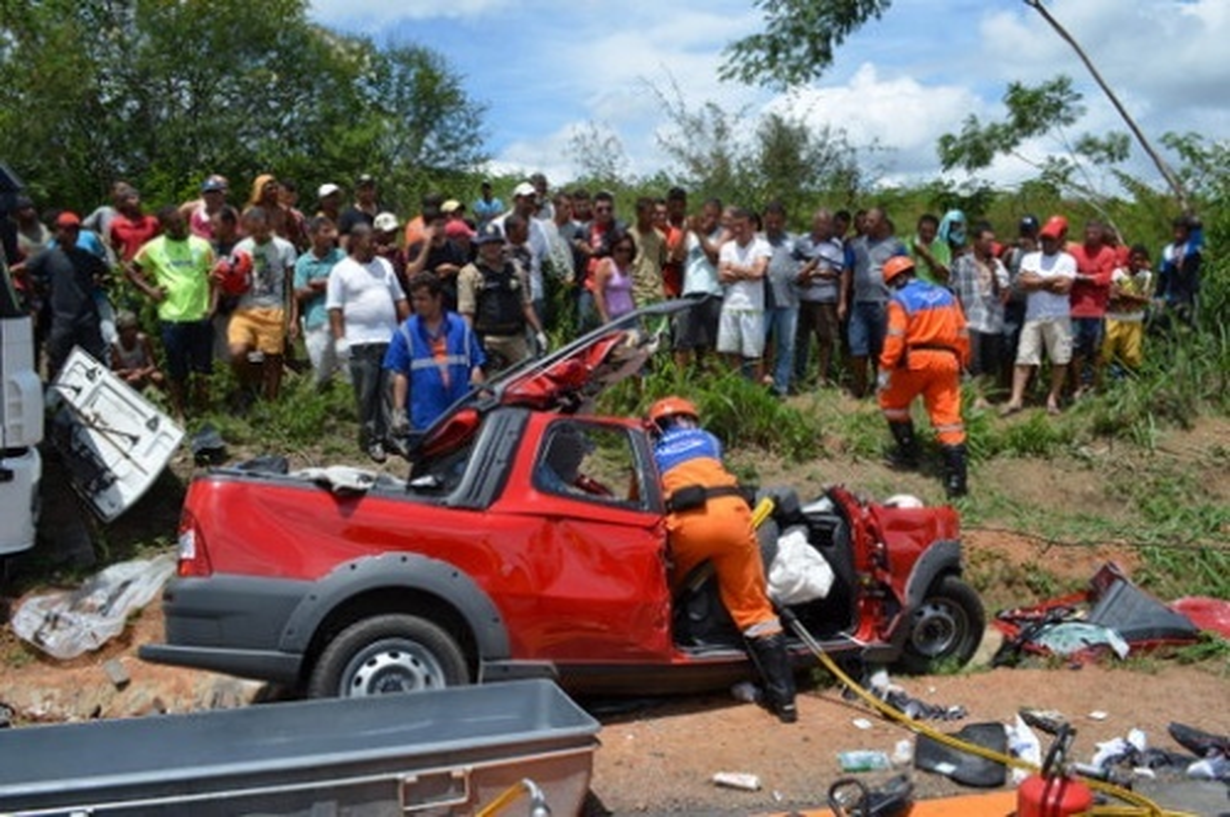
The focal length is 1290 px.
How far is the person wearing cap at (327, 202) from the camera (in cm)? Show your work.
Edges: (333, 182), (333, 222)
True size: about 36.2 cm
Size in the image = 222 - 182 = 40 px
Distance = focal length * true size / size in the image = 1290 * 36.2 / 40 = 1167.5 cm
